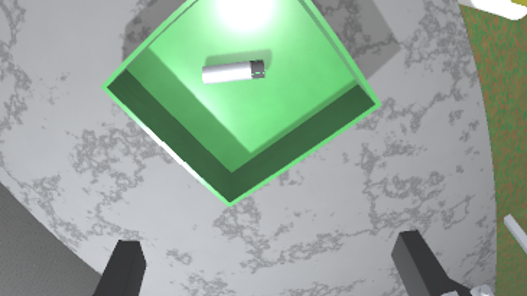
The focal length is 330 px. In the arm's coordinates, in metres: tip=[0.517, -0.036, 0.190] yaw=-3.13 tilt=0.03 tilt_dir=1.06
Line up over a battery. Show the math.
Battery: pixel (233, 71)
Where the gripper would land: (254, 56)
Error right in the image ≈ -0.025 m
Error up in the image ≈ -0.011 m
Image right, in the arm's axes = (cos(yaw), sin(yaw)) = (cos(-3.13), sin(-3.13)) = (-1.000, -0.012)
Image up, in the arm's axes = (-sin(yaw), cos(yaw)) = (0.012, -1.000)
Move = error right · image right + error up · image up = -0.025 · (-1.000, -0.012) + (-0.011) · (0.012, -1.000) = (0.025, 0.011) m
Target = tip + move = (0.517, -0.036) + (0.025, 0.011) = (0.542, -0.025) m
Length of the move = √(0.025² + 0.011²) = 0.027 m
Already lined up (within 0.02 m)? 0.027 ≥ 0.02, so no
